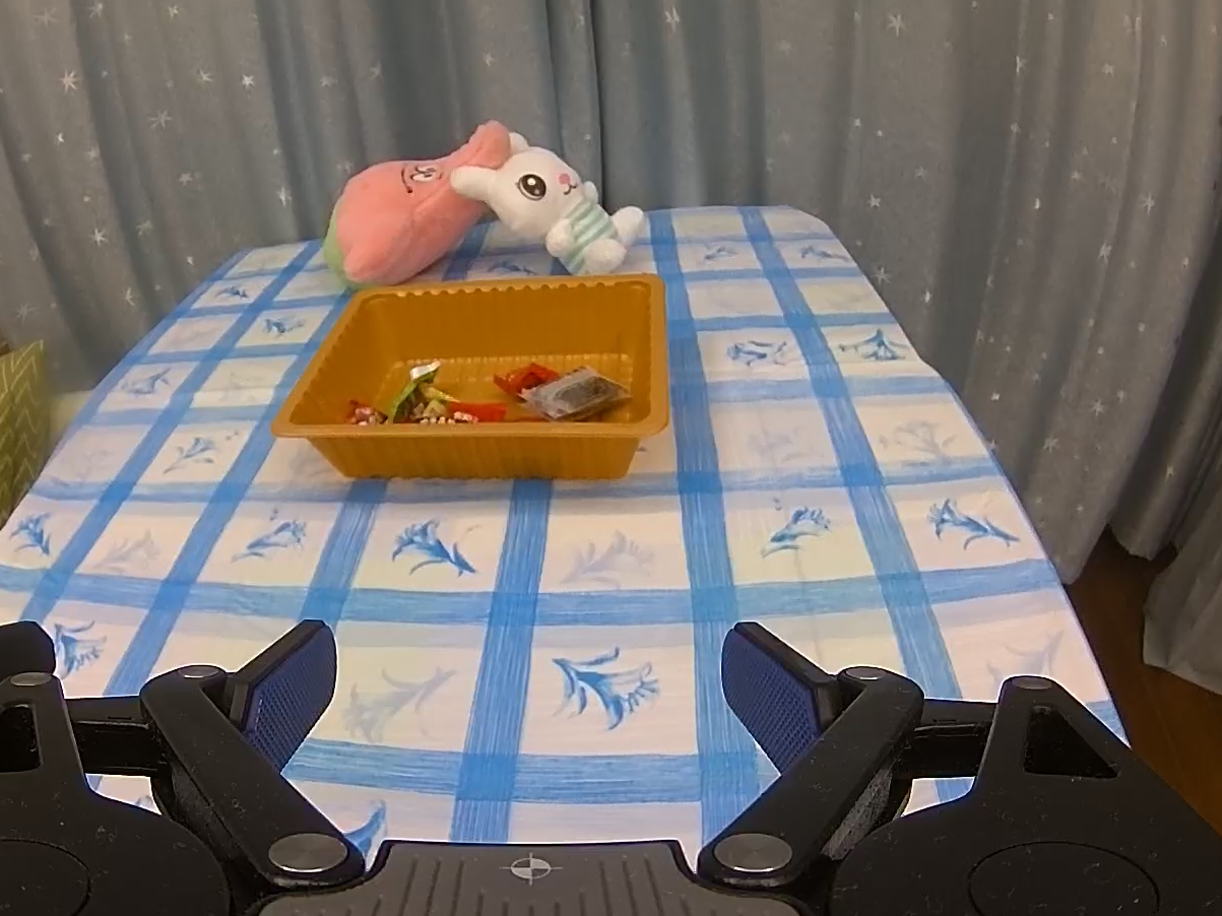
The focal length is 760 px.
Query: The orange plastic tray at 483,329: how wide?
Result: 27.2 centimetres
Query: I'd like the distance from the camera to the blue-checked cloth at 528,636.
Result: 42.1 centimetres
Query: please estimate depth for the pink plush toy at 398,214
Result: 76.2 centimetres
